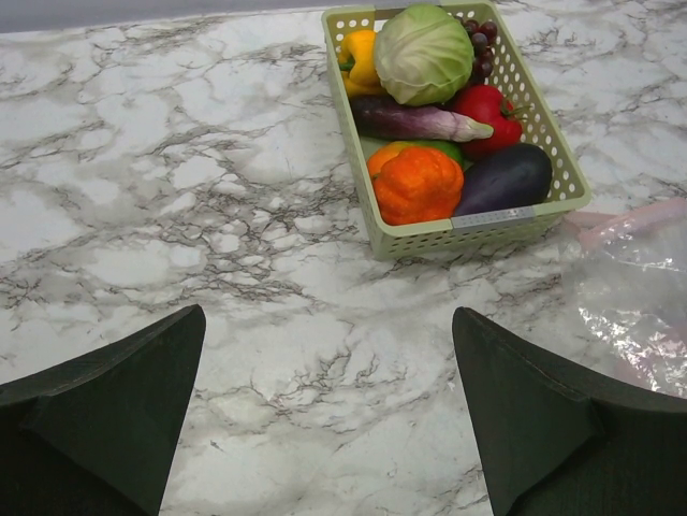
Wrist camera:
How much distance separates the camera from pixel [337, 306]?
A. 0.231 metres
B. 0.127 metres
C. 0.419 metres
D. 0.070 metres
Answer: C. 0.419 metres
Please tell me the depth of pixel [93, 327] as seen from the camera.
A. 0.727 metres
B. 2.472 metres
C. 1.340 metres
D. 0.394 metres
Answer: D. 0.394 metres
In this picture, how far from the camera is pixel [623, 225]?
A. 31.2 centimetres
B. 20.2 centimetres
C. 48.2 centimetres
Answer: C. 48.2 centimetres
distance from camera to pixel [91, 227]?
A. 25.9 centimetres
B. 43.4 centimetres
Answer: B. 43.4 centimetres
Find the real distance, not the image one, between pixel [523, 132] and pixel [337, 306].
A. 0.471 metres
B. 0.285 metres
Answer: B. 0.285 metres
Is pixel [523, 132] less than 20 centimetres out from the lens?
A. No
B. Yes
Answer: A. No
